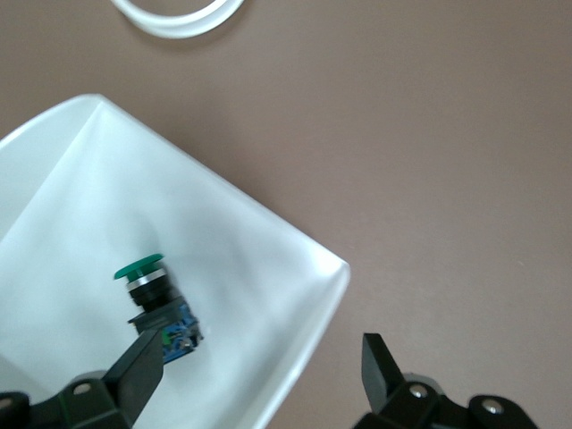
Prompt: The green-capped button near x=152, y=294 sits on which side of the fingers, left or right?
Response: left

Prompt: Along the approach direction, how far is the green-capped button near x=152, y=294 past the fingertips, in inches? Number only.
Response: 3.6

